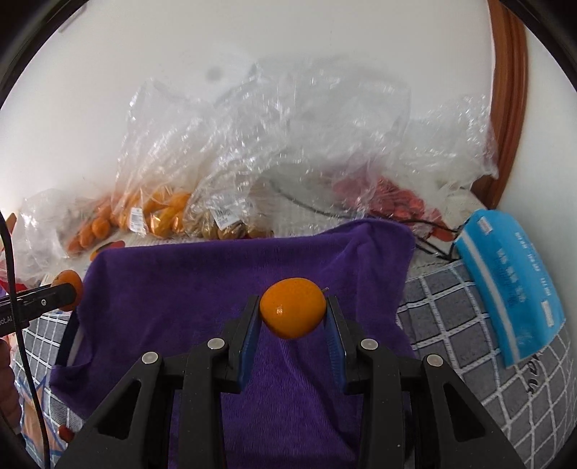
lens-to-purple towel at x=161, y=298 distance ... 0.20 meters
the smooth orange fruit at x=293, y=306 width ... 0.03 meters
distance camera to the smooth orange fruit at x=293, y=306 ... 0.10 meters
